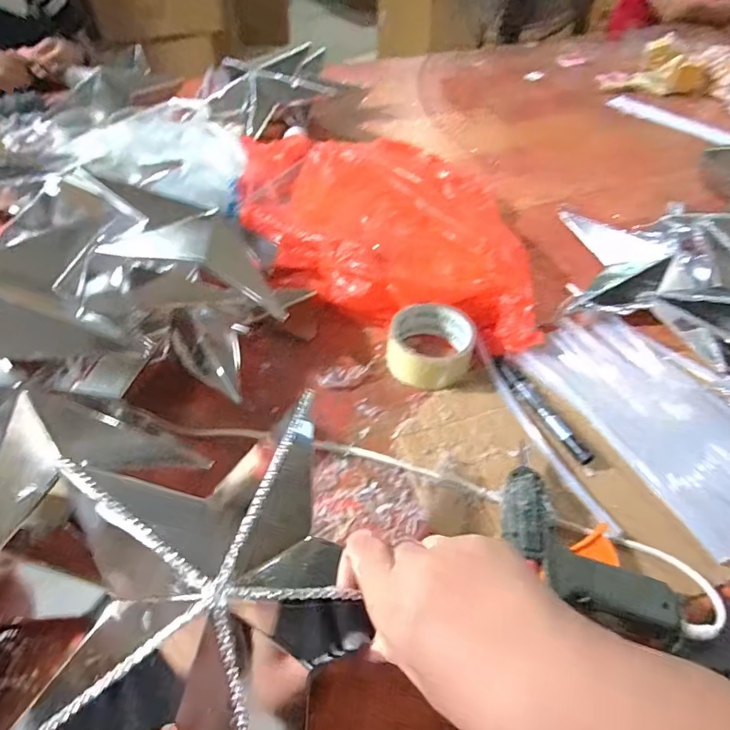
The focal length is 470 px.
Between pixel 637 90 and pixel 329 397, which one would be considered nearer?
pixel 329 397

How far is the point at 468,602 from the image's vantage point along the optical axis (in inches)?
8.01

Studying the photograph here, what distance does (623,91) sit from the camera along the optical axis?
106.3cm

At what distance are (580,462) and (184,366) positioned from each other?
37.8cm

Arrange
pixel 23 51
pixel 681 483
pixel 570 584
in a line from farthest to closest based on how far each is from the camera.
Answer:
pixel 23 51 → pixel 681 483 → pixel 570 584

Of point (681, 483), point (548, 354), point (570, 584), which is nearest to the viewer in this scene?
point (570, 584)

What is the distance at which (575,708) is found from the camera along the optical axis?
174mm

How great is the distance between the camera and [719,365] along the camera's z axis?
19.06 inches

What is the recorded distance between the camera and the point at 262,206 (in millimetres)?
621

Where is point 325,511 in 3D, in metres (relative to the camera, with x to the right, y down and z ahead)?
(-0.033, 0.120, 0.385)

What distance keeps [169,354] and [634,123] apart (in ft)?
3.264

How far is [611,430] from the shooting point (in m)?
0.434

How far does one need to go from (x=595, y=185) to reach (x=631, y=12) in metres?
1.470

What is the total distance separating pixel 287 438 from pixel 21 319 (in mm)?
214

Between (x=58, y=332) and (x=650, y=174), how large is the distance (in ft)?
2.833

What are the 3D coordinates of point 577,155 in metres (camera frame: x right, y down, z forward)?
(0.378, -0.374, 0.855)

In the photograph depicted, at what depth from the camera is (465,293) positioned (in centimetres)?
52.1

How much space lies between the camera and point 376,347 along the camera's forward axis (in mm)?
517

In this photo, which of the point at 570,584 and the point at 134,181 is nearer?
the point at 570,584

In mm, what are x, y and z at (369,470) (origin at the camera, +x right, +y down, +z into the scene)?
(4, 92, 410)

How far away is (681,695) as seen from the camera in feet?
0.581

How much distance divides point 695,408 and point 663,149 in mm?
620

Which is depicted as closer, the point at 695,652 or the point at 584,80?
the point at 695,652
